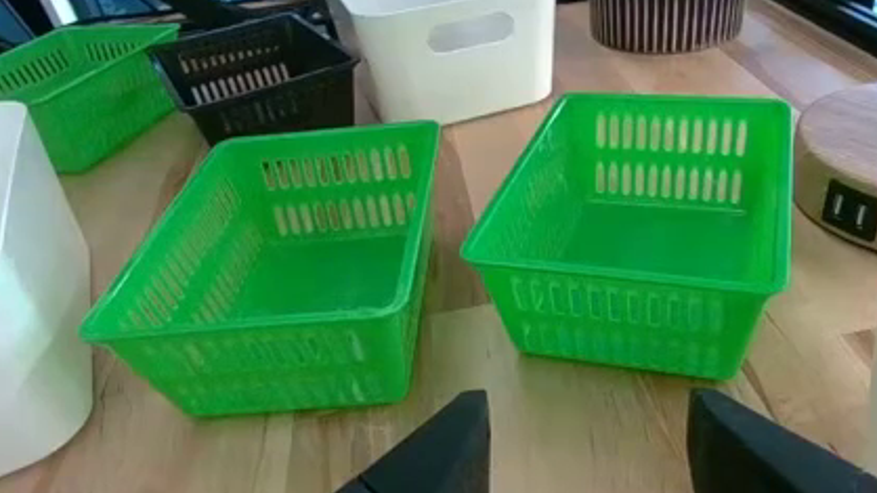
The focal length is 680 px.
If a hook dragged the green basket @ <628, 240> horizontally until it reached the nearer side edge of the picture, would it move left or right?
Right.
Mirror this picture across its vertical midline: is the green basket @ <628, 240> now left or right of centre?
Left.
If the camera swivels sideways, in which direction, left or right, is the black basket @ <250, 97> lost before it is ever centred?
Right.
